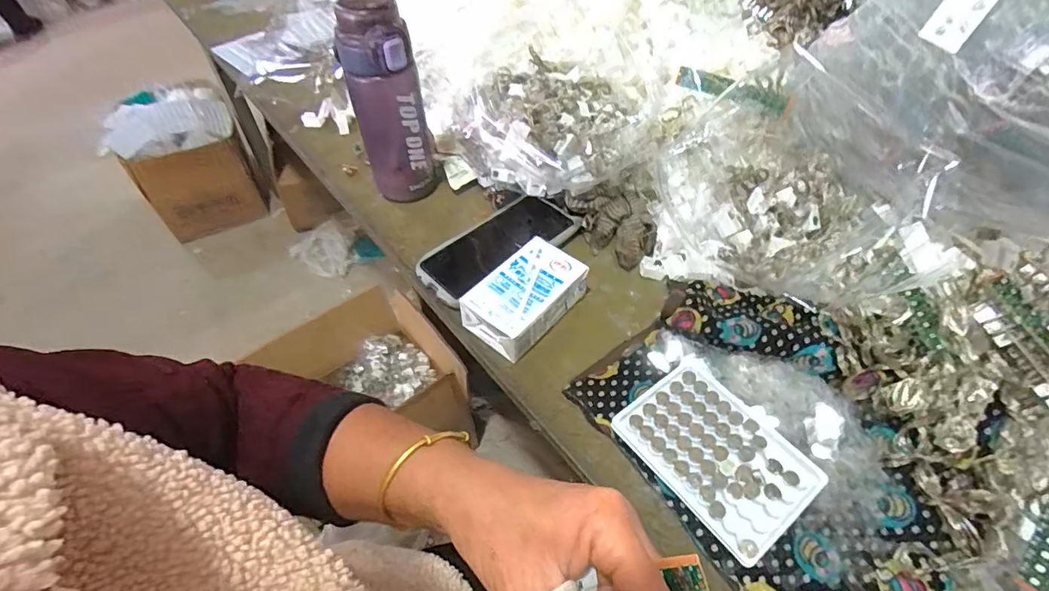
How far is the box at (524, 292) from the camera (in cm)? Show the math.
Opposite edges: (480, 339), (568, 253)
Actual size ~ 11.4 cm
Size in the image = sqrt((568 - 480)**2 + (339 - 253)**2) = 123 px
Focal length ~ 490 px
Depth = focal length * actual size / size in the image = 490 * 11.4 / 123 = 45.4 cm
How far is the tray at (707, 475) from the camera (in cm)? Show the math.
Opposite edges: (650, 387), (790, 526)
Actual size ~ 15.0 cm
Size in the image = sqrt((790 - 650)**2 + (526 - 387)**2) = 197 px
Depth = focal length * actual size / size in the image = 490 * 15.0 / 197 = 37.3 cm
